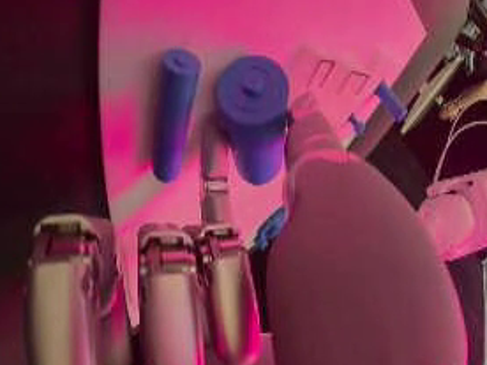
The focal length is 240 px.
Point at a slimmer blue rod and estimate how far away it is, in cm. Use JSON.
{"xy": [175, 115], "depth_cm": 8.3}
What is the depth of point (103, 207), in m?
0.112
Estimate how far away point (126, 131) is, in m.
0.090
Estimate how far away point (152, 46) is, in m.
0.074
